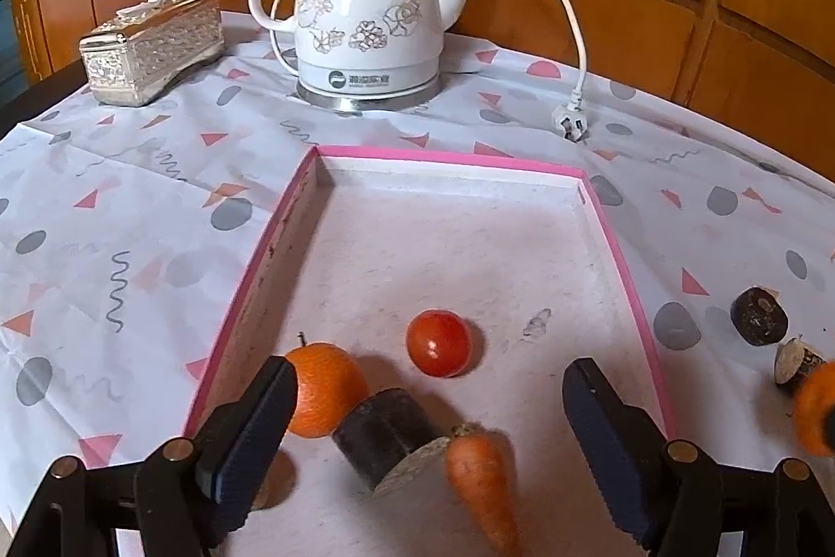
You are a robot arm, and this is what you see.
### Which would use up less space in a suitcase: the tissue box at (153, 41) or the round red fruit at (438, 339)?
the round red fruit

### If the round red fruit at (438, 339) were used as a stand-in for the size of the tissue box at (153, 41), would that underestimate or overestimate the size of the tissue box at (153, 41)?
underestimate

### When painting this scene from back to front, would the round red fruit at (438, 339) be painted before the white kettle?
no

### If a fog effect that thickens with distance were added to this image, which of the round red fruit at (438, 339) or the white kettle would look more washed out?
the white kettle

### Turn the image upside down: which of the round red fruit at (438, 339) or the white kettle would now appear higher?
the round red fruit

